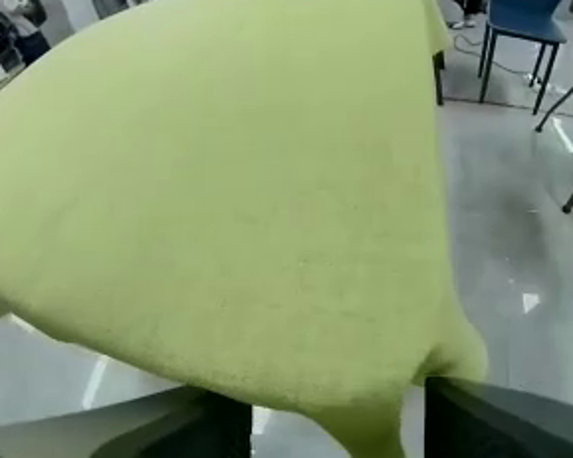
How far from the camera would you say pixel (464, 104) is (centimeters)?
157.9 cm
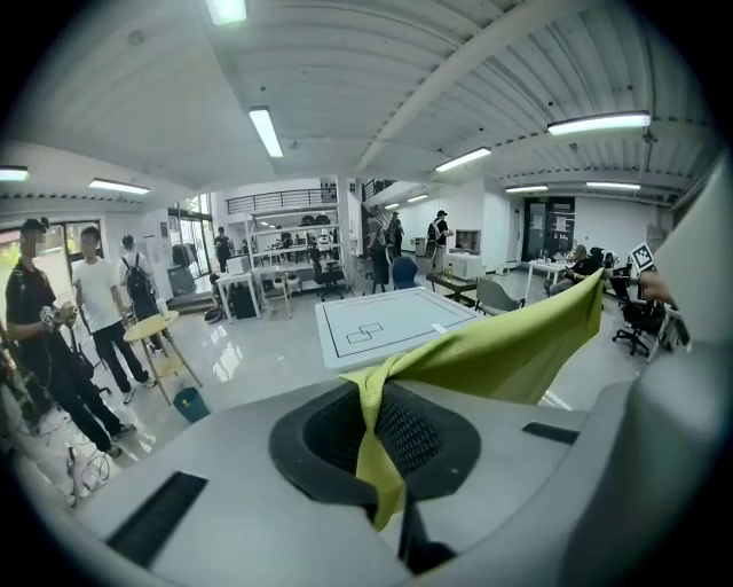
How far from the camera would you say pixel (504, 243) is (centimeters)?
557.3 cm
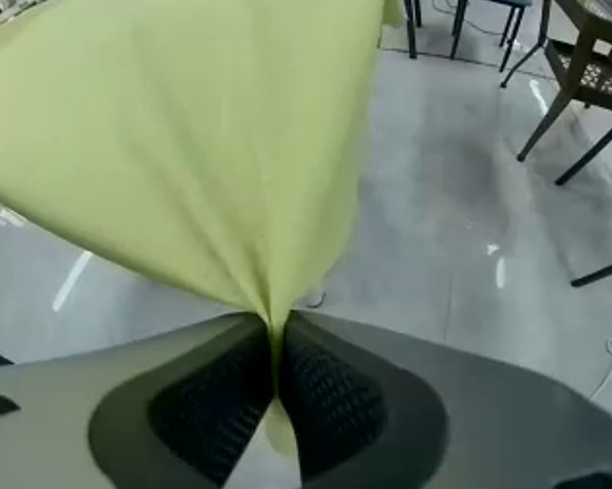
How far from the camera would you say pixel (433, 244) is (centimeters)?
114.8 cm
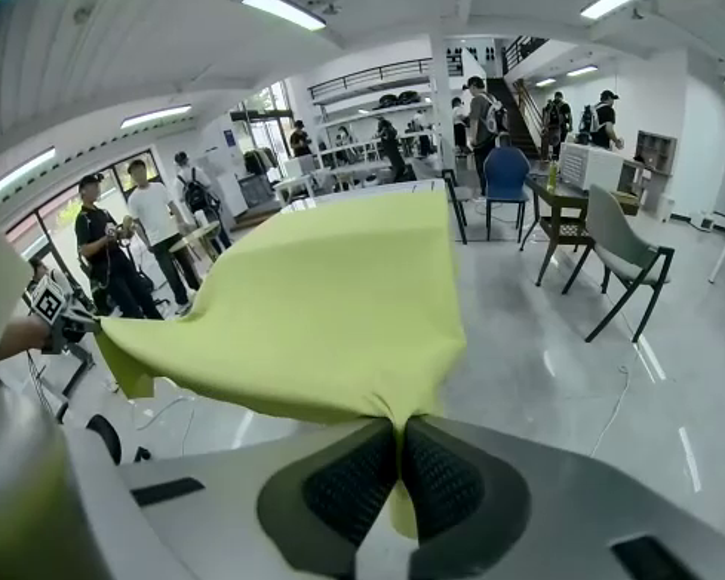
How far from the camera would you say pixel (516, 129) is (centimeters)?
535.6 cm
